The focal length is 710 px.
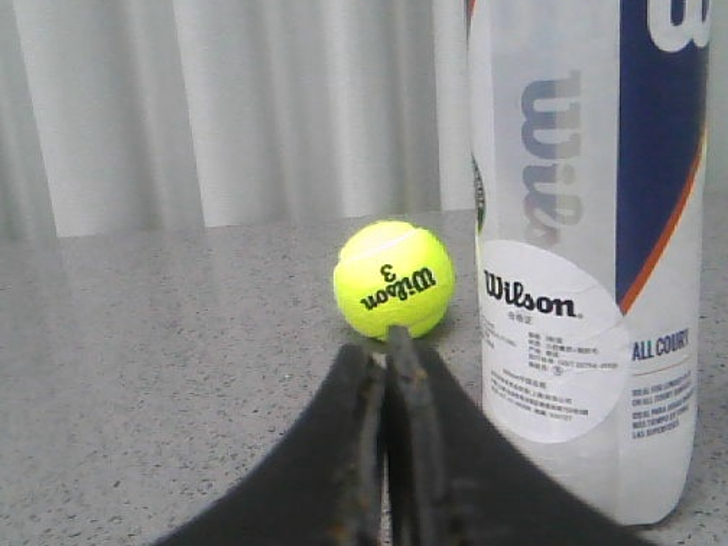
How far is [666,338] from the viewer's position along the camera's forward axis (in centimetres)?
22.3

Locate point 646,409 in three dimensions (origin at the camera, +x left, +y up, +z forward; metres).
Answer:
(-0.091, -0.044, 0.229)

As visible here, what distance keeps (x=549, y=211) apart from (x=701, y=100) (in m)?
0.05

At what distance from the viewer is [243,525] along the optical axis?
6.5 centimetres

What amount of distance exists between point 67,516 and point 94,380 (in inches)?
4.77

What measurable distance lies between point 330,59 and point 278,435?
406mm

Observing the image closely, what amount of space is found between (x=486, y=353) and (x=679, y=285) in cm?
7.0

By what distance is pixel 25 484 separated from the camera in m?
0.31

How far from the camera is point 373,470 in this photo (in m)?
0.09

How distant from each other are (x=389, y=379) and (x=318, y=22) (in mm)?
571

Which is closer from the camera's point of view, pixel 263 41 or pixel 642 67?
pixel 642 67

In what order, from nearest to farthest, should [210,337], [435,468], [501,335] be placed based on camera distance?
[435,468]
[501,335]
[210,337]

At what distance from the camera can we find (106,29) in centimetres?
64.9

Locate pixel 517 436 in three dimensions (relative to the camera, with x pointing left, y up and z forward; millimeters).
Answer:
(-53, -56, 248)

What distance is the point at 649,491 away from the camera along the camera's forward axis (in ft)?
0.79

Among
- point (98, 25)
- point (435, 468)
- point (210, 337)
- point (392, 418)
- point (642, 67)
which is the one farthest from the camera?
point (98, 25)

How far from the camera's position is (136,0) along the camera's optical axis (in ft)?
2.11

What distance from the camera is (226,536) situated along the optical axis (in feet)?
0.21

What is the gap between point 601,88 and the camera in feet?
0.65

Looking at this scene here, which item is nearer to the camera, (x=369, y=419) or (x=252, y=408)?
(x=369, y=419)

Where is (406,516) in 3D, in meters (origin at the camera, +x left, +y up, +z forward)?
(-0.006, -0.031, 0.094)

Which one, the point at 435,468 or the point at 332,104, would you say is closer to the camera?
the point at 435,468

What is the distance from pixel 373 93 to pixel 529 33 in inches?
18.12
